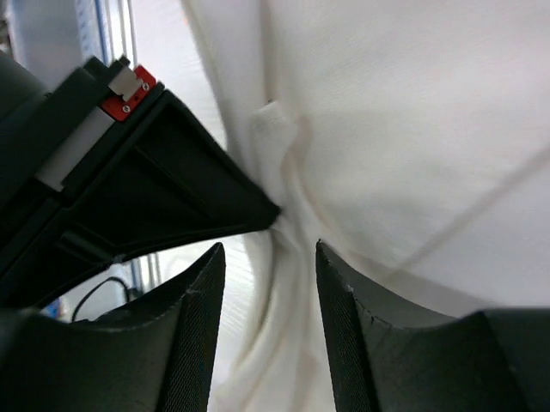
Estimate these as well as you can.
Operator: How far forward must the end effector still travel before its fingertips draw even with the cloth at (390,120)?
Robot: 1.0in.
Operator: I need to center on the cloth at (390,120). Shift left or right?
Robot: Right.
